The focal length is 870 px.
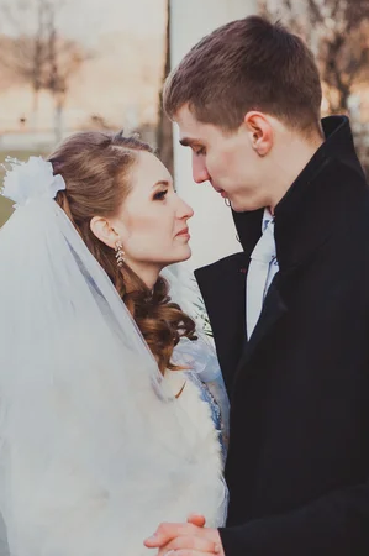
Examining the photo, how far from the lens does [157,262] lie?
2.44 meters

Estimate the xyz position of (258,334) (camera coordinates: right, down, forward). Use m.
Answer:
(0.16, 0.12, 1.83)

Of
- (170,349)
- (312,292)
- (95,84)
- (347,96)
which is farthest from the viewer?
(95,84)

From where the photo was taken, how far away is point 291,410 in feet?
5.96

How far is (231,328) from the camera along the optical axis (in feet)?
6.98

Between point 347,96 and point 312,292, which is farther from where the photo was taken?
point 347,96

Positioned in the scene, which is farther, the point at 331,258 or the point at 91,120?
the point at 91,120

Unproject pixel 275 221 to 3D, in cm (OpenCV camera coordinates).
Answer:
(20, -12, 188)

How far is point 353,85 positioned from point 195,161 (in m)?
9.59

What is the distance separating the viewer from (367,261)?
177cm

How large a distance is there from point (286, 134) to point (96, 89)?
11509mm

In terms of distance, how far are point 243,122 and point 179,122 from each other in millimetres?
197

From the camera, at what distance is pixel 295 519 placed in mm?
1718

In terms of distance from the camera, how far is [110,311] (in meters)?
2.25

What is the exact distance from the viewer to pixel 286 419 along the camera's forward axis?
1.82 meters

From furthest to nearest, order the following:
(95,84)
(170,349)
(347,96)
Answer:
(95,84), (347,96), (170,349)

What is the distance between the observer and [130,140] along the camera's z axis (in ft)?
8.33

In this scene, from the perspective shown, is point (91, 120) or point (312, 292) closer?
point (312, 292)

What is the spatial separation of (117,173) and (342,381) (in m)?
0.97

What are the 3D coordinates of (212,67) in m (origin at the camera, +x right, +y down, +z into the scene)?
(0.06, -0.47, 1.94)

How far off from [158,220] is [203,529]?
0.94 meters

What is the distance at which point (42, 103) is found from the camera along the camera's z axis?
14.2m

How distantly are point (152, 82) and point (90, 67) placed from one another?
109 centimetres
